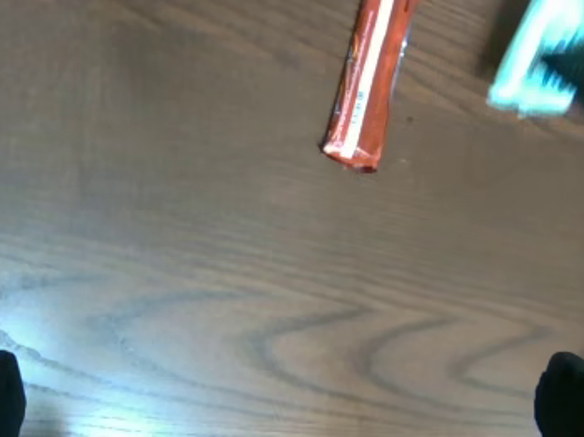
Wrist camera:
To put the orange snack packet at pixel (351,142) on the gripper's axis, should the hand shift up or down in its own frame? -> Down.
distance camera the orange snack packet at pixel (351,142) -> 44.1 centimetres.
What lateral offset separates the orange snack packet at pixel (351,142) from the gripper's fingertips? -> Right 6.1 centimetres.
